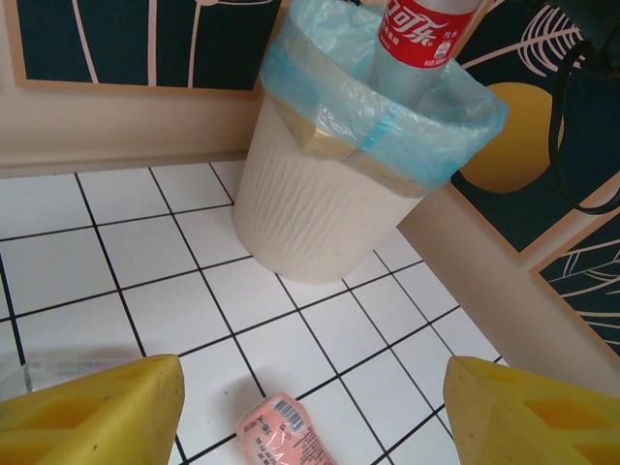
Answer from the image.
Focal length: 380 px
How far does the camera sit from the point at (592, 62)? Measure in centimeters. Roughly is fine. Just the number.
18
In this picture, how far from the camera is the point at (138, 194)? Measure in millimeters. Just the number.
542
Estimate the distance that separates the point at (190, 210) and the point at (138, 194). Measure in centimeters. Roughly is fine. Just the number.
7
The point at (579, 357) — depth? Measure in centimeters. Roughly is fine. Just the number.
59
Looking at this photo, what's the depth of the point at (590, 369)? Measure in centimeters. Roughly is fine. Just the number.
58
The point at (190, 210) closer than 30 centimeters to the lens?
Nope
